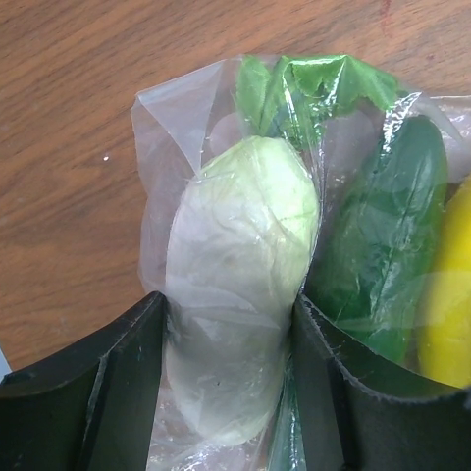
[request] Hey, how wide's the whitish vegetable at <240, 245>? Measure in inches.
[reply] about 1.8 in
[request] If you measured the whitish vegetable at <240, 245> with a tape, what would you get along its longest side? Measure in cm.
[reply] about 11.1 cm
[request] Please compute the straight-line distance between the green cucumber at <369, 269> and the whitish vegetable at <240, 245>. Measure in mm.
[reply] about 51 mm
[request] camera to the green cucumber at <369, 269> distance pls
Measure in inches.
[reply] about 5.6 in
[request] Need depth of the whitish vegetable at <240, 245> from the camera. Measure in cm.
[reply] about 12.4 cm
